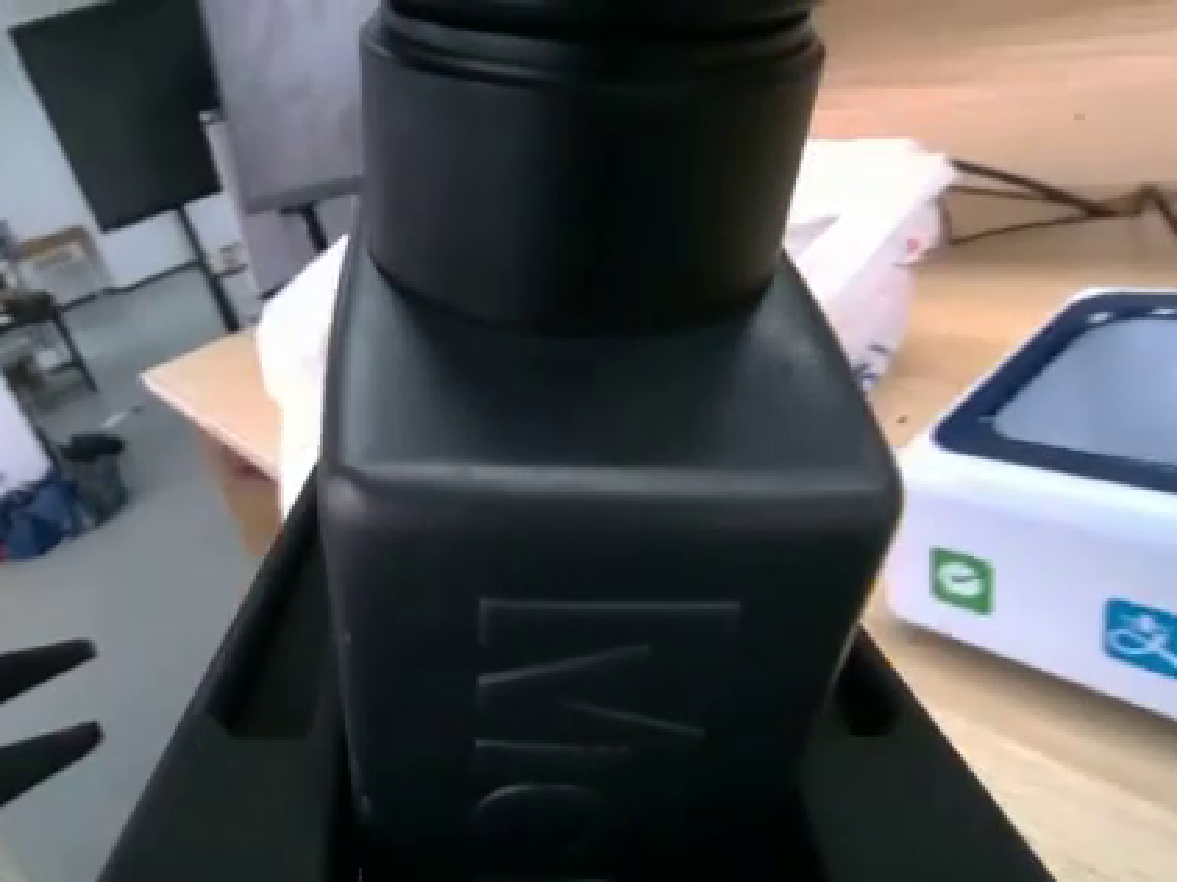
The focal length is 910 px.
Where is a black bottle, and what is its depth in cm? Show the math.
Position in the image: (613, 488)
Edges: (326, 446), (886, 446)
Span in the image = 886 - 326 = 560 px
Actual span ≈ 3.6 cm
Distance from the camera = focal length · actual span / span in the image = 910 · 3.6 / 560 = 5.8 cm
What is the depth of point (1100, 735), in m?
0.228
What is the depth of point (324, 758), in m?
0.078
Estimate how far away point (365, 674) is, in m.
0.064
